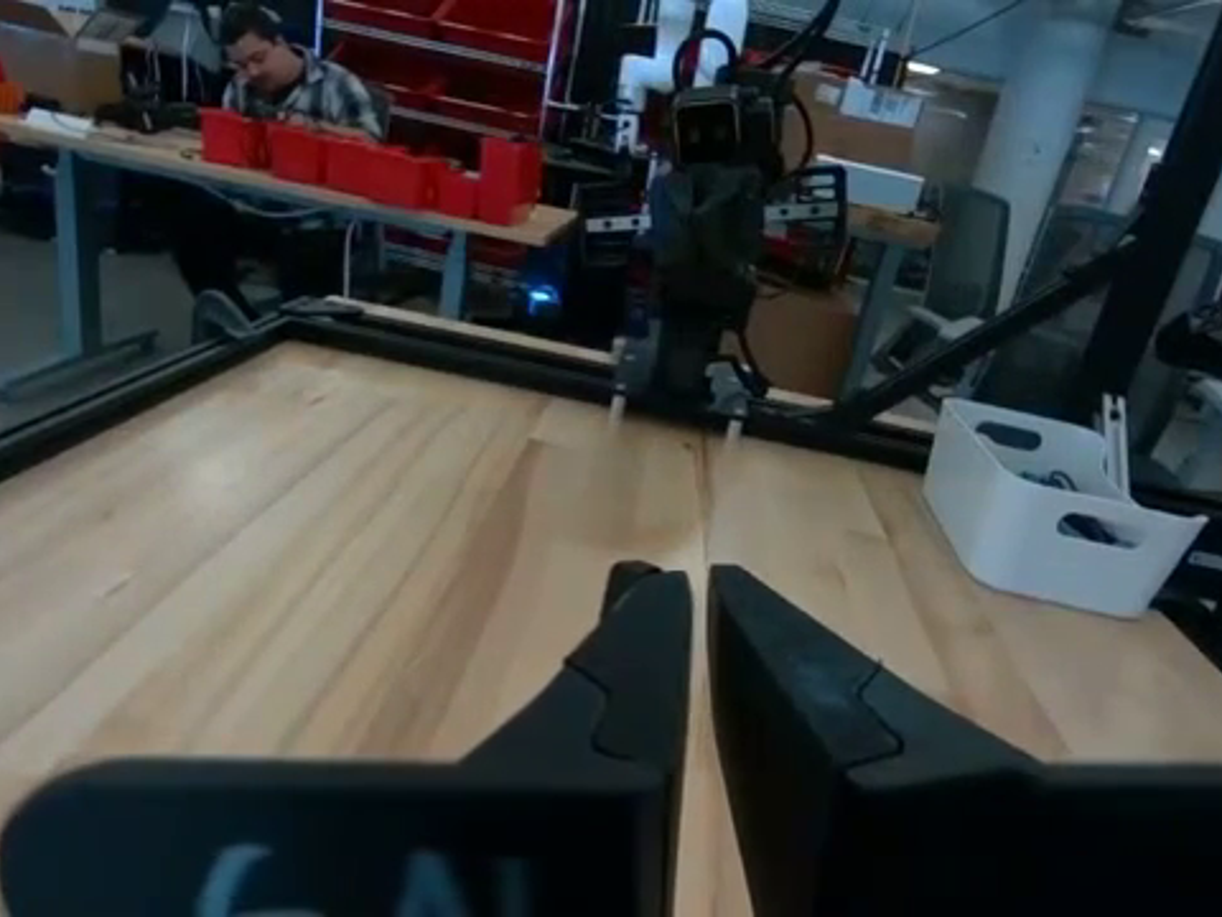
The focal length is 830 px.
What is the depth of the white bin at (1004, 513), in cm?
58.4
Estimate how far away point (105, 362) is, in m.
2.748
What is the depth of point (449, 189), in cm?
218.9
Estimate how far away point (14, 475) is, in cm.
45.5
